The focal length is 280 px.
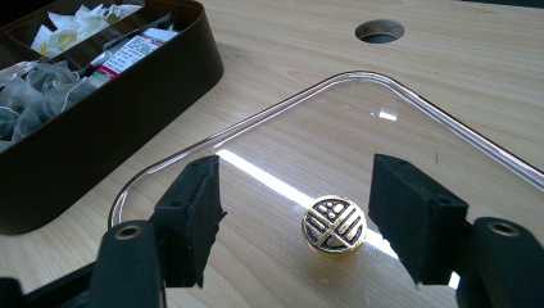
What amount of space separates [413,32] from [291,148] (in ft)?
0.626

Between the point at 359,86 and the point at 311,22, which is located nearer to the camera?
the point at 359,86

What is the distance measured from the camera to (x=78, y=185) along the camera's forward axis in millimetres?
217

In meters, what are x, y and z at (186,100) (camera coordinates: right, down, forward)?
(-0.080, -0.052, 0.265)

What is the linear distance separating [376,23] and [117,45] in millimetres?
274

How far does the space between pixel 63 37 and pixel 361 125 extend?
0.329 meters

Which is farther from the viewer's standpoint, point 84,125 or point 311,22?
point 311,22

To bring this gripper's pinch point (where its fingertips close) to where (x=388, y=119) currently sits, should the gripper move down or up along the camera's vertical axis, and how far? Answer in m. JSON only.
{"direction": "up", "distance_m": 0.036}

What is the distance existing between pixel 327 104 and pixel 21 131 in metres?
0.240

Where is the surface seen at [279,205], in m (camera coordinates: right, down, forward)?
(0.006, 0.035, 0.189)

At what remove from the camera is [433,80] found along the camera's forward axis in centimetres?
23.9

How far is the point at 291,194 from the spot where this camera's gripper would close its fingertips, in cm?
8.3

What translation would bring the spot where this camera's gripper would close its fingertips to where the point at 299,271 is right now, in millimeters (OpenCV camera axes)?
(8, 59, 48)

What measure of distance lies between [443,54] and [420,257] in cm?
25.0

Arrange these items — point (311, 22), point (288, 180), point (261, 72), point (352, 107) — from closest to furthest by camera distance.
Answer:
point (288, 180), point (352, 107), point (261, 72), point (311, 22)

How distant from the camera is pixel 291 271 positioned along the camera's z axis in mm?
161

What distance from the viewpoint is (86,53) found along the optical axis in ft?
0.954

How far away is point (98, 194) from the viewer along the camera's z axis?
0.733 feet

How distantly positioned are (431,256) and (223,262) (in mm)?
127

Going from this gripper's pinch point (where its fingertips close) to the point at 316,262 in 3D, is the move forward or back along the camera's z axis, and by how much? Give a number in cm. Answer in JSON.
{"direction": "forward", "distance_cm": 5.0}

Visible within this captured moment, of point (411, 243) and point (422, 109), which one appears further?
point (422, 109)

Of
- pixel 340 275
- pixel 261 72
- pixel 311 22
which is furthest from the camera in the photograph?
pixel 311 22

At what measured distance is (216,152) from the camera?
0.230 m

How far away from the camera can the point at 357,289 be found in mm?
150

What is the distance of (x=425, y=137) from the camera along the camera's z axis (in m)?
0.203

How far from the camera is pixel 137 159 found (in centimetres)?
24.0

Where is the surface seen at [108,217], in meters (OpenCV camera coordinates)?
(-0.121, 0.047, 0.206)
